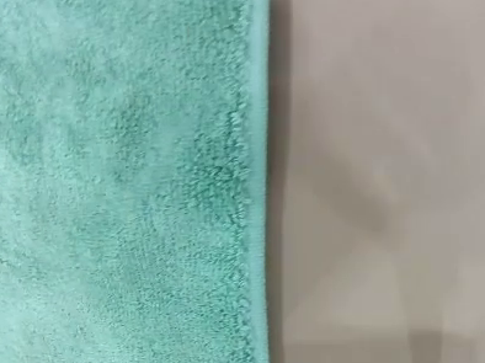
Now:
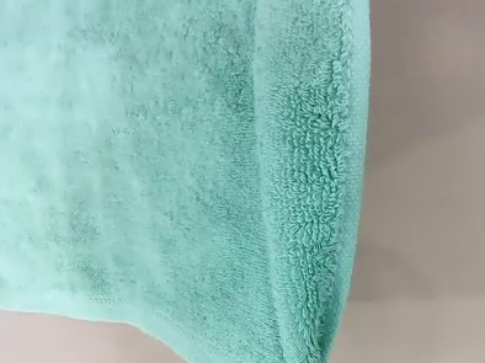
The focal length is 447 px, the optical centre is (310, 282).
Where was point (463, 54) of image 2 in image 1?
[319, 114]
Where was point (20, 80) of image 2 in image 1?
out of view
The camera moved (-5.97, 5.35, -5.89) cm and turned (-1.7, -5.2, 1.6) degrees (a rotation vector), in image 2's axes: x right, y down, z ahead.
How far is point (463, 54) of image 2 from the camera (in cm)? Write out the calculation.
Match in image 1: (319, 114)
Lens distortion: too large to triangulate
Depth ≈ 18.5 cm
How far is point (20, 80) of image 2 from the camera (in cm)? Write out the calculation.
Match in image 1: out of view, so can't triangulate
Depth ≈ 22.2 cm
